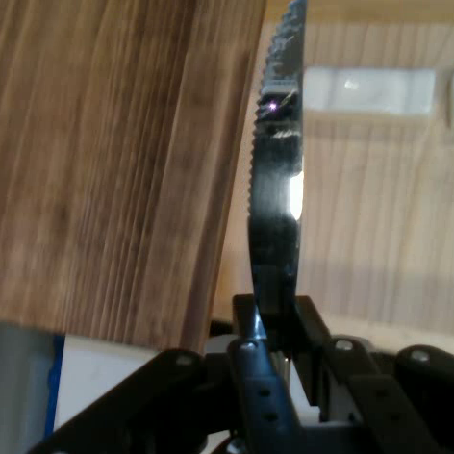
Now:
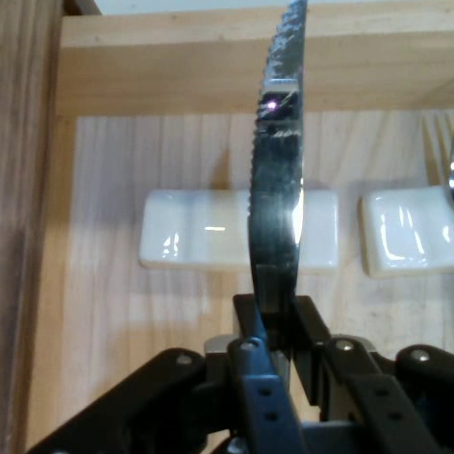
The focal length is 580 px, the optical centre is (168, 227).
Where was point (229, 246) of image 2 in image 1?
[358, 99]
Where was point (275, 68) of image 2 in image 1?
moved
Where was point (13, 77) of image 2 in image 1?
out of view
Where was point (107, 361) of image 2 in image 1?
hidden
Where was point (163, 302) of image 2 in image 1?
[307, 140]
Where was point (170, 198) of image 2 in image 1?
[321, 70]
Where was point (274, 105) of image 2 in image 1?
moved
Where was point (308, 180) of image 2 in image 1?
[416, 67]
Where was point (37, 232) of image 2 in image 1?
[254, 57]
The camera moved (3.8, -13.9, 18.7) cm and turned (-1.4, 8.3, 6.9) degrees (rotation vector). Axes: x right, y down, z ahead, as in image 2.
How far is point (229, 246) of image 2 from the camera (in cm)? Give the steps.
Match in image 1: (358, 99)
Lens distortion: small
Corrected for the turn = (358, 99) rotated by (1.4, -8.3, -6.9) degrees = (253, 72)
Parallax in y = 72 - 246 = -174 px
Pixels from centre = 72 - 227 = -155 px
Depth = (focal length × move down - pixels from centre × move ahead) / parallax = (580 × (-13.9) - (-155) × 18.7) / (-174) = (-8062 - (-2898.5)) / (-174) = -5163.5 / (-174) = 29.7 cm
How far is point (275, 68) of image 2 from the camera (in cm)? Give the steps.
Match in image 1: it moved, so can't triangulate
Depth ≈ 16.2 cm
